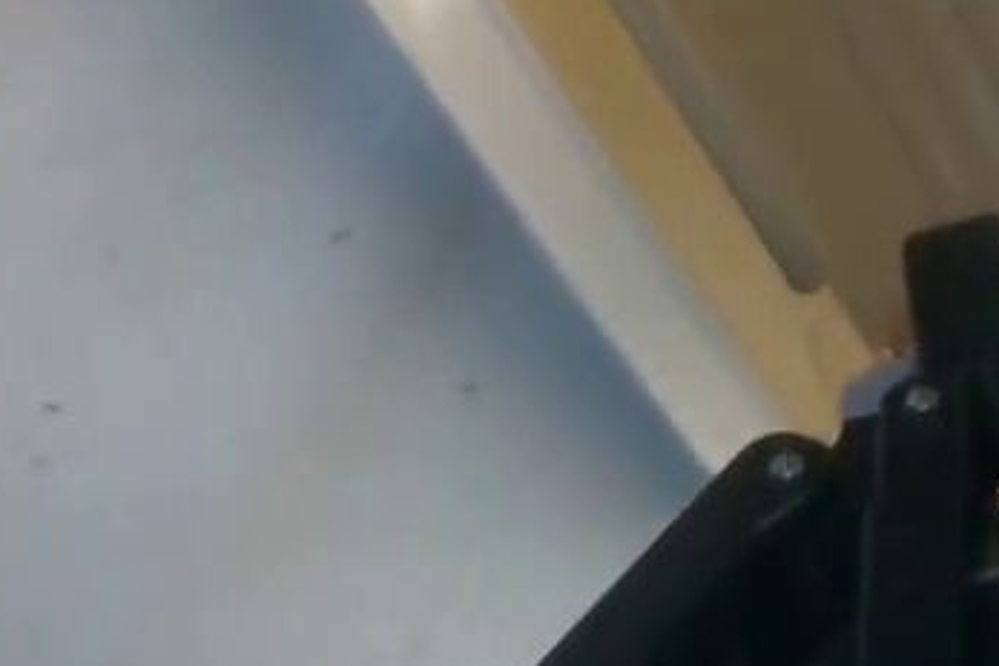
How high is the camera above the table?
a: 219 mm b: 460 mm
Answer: b
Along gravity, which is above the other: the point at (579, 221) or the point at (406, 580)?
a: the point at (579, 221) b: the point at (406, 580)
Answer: a
